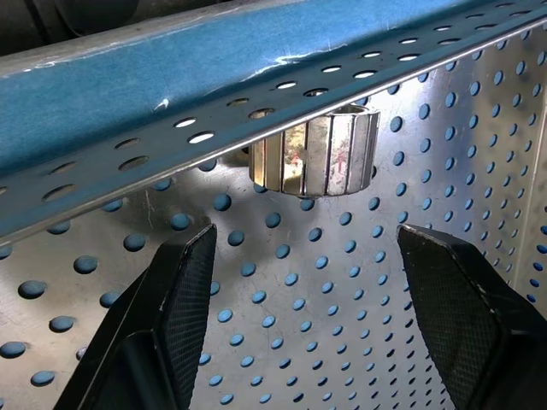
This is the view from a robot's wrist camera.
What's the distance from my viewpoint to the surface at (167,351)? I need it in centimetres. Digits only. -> 6.3
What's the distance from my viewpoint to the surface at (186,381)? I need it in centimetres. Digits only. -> 7.3
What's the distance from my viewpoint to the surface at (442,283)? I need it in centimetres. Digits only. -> 7.9
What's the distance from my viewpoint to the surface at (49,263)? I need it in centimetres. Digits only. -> 10.0
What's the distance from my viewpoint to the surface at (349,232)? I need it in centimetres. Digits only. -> 15.9
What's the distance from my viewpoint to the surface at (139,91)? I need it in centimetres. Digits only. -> 9.7
